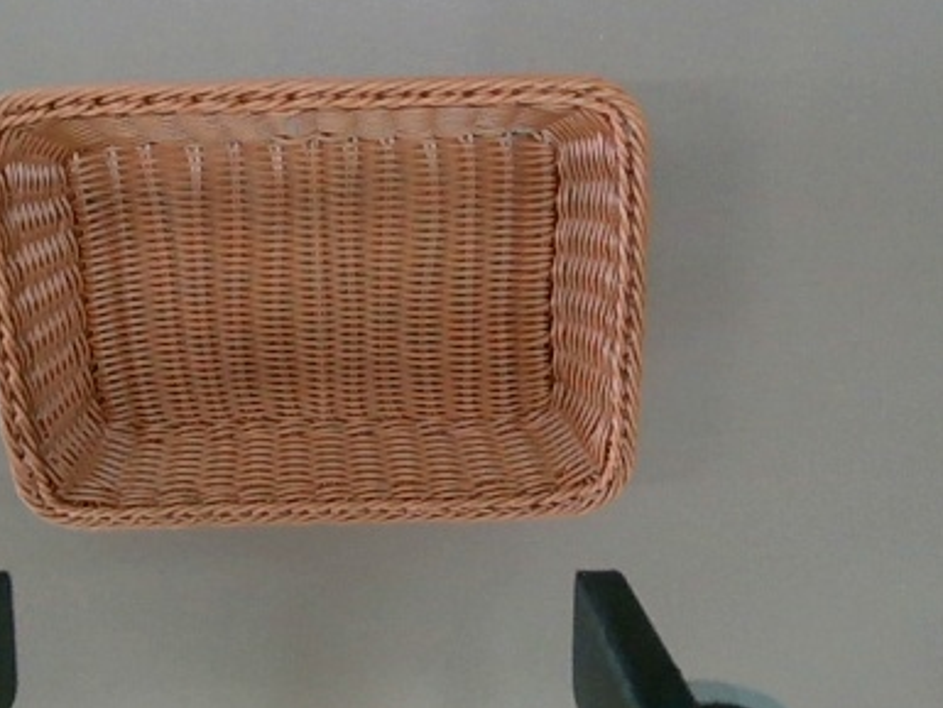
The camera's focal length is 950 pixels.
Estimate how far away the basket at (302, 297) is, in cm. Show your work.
Physical span ≈ 23.8 cm
Edge pixels: (304, 81), (315, 520)
Span in pixels = sqrt((315 - 304)^2 + (520 - 81)^2) = 439 px
Distance = focal length * physical span / span in pixels = 950 * 23.8 / 439 = 51.5 cm
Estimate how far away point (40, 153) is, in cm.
50.6
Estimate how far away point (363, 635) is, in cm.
60.9
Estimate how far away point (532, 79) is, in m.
0.463
